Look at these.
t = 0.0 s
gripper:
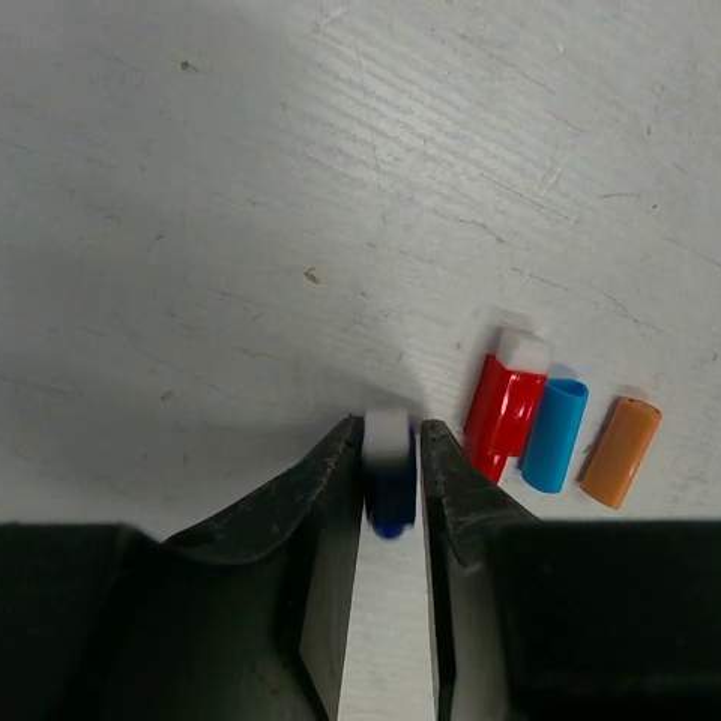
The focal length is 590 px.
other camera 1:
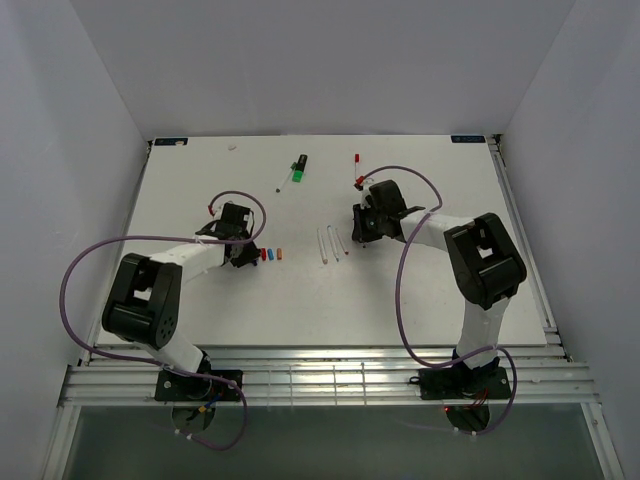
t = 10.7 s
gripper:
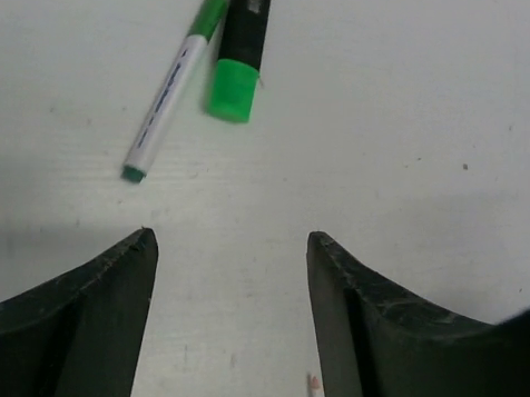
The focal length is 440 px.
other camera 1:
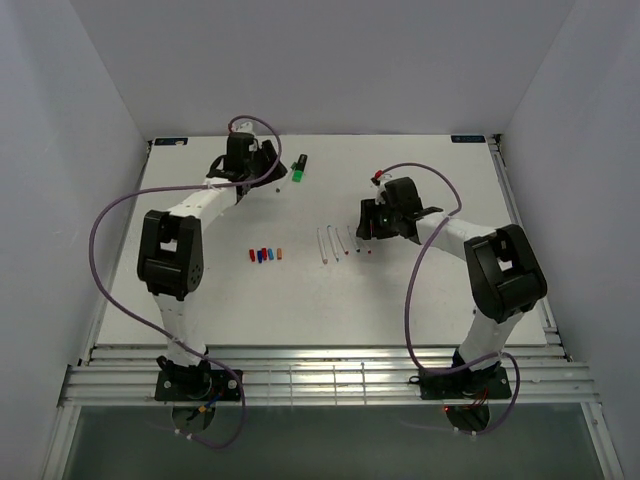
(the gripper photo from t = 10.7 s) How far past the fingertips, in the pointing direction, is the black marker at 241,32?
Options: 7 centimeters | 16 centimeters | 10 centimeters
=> 16 centimeters
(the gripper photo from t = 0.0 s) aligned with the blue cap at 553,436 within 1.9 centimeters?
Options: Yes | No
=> No
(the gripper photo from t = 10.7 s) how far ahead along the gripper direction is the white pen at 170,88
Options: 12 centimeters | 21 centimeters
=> 12 centimeters
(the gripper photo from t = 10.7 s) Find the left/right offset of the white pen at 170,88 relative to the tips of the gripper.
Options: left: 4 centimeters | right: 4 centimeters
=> left: 4 centimeters
